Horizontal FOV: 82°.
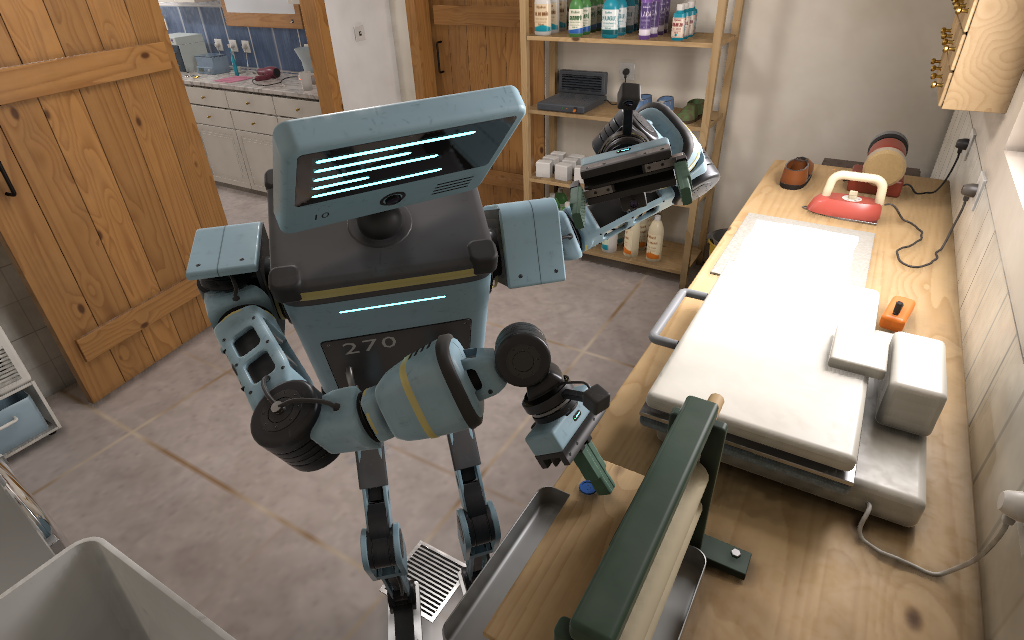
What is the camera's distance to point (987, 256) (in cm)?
126.6

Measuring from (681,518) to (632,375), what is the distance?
54.3cm

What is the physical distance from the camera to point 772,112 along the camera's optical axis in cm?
287.8

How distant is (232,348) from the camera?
0.848m

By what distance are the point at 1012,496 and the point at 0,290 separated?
310.8 cm

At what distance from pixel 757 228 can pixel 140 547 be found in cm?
219.8

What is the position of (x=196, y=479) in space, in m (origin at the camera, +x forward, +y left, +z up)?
(2.139, 1.151, -0.582)

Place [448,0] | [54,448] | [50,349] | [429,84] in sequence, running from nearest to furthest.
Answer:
[54,448], [50,349], [448,0], [429,84]

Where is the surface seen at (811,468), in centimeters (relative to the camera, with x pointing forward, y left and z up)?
(85.9, -43.9, -21.7)

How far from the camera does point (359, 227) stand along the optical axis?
2.974 ft

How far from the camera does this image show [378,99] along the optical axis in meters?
3.825

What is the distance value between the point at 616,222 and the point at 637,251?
2320 mm

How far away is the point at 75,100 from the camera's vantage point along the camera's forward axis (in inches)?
88.00

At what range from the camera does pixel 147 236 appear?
2.606m

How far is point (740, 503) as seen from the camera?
0.924m

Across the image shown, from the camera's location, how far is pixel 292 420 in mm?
722

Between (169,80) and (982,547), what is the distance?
122.22 inches

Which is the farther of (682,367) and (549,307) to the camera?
(549,307)

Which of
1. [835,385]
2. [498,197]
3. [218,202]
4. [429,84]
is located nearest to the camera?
[835,385]

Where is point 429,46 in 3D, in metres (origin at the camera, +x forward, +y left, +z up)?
(3.805, 0.535, 1.775)

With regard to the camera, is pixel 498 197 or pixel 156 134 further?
pixel 498 197

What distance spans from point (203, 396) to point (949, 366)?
261.7 centimetres

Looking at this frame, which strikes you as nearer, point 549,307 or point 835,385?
point 835,385
